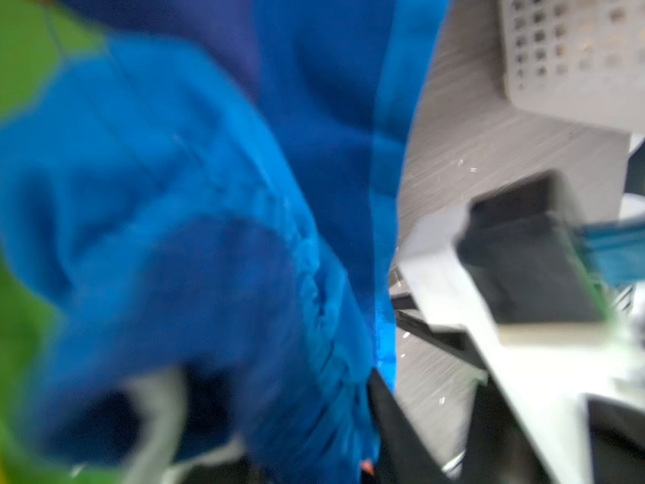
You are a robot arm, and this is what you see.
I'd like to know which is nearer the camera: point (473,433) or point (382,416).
Point (382,416)
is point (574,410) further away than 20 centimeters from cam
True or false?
False
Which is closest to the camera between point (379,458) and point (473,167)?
Point (379,458)
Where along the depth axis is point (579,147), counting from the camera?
30.6 centimeters
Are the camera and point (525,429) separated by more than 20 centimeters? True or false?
False
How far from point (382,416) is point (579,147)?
37.9 centimeters
